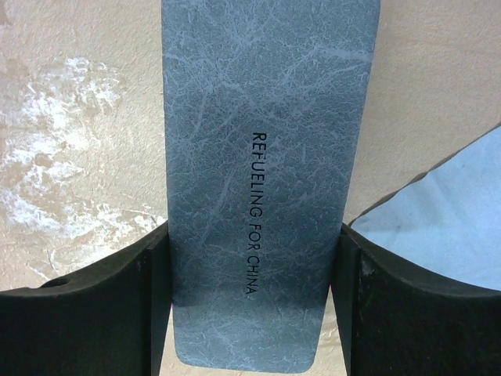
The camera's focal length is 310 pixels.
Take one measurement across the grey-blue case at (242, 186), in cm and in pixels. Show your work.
Actual size ≈ 6.4 cm
Opposite edges: (167, 186), (347, 186)
Size in pixels = 347 - 167 = 180 px
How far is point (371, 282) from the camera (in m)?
0.092
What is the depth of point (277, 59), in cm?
9.3
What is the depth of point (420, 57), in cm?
12.3
